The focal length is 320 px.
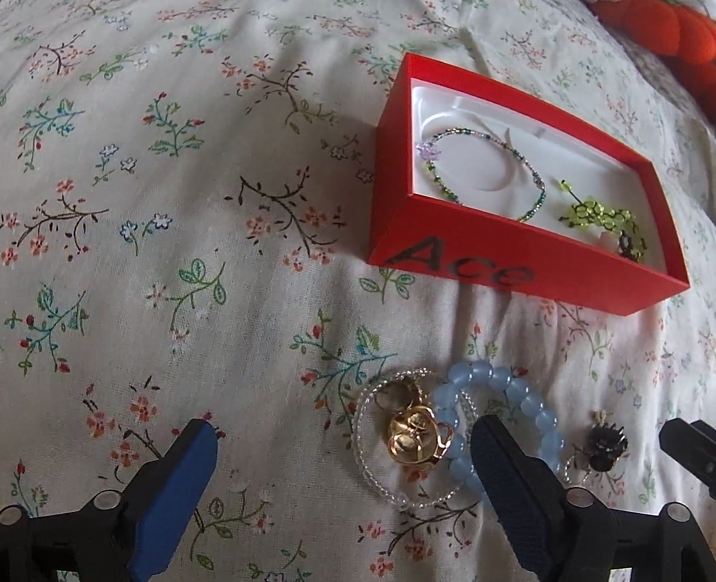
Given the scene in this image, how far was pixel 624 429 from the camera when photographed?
0.569 ft

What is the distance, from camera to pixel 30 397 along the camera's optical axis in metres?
0.104

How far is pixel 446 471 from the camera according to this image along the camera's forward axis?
0.146m

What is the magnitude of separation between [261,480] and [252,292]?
2.96 inches

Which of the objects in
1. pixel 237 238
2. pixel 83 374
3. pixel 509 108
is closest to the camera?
pixel 83 374

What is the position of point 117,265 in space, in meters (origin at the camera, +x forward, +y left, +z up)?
(0.134, 0.100, 0.012)

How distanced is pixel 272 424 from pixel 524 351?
0.126 meters

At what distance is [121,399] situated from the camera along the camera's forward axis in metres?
0.119

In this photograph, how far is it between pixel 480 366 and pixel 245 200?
13.2 centimetres

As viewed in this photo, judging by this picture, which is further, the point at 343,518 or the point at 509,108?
the point at 509,108

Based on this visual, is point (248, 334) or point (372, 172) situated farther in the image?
point (372, 172)

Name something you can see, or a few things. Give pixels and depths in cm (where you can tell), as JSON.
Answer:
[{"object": "red box", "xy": [515, 267], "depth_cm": 16.1}, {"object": "small dark charm", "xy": [602, 446], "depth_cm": 15.6}, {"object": "thin beaded bracelet", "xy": [487, 172]}, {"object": "blue bead bracelet", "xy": [515, 399]}, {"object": "gold charm", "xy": [415, 438], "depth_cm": 14.8}, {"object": "floral sheet", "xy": [152, 257], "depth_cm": 14.0}]

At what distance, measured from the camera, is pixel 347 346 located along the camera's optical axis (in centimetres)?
15.5

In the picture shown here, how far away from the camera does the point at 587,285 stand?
16.7cm

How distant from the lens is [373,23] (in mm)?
267

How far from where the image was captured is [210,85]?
7.11 inches

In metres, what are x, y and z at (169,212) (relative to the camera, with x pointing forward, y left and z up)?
(0.148, 0.082, 0.035)

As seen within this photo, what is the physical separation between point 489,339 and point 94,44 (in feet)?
1.034
